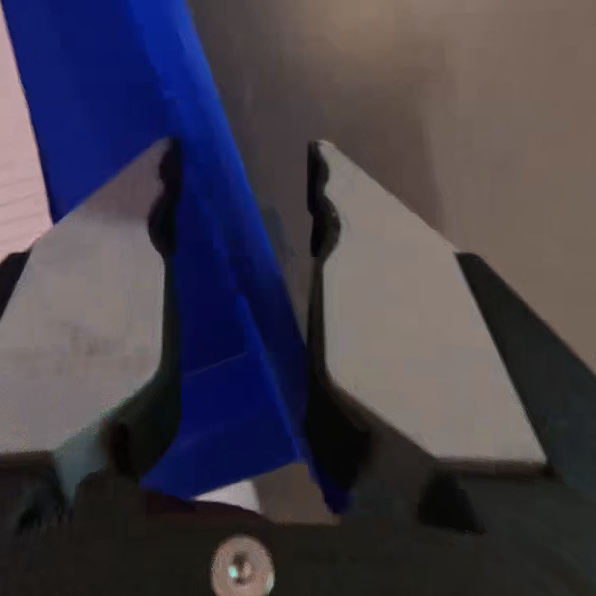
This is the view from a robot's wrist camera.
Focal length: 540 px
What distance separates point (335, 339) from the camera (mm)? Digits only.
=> 81
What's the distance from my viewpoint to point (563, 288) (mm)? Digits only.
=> 210
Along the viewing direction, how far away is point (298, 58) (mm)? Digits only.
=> 185
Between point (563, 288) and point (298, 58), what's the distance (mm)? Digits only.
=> 128
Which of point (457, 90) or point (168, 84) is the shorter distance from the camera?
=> point (168, 84)
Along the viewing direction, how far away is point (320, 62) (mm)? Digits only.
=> 186
